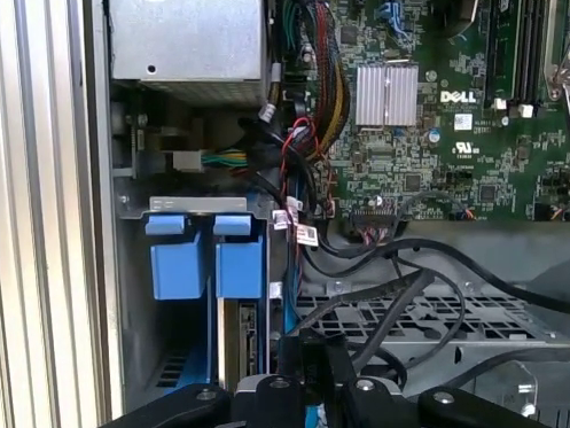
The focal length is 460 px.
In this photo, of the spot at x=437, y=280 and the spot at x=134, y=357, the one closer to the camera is the spot at x=134, y=357.
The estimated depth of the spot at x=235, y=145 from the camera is 31 cm.
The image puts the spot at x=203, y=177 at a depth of 27 cm.
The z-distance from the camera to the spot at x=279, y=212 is 29 cm.
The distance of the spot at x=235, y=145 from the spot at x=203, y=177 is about 5 cm.
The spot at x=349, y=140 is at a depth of 34 cm.
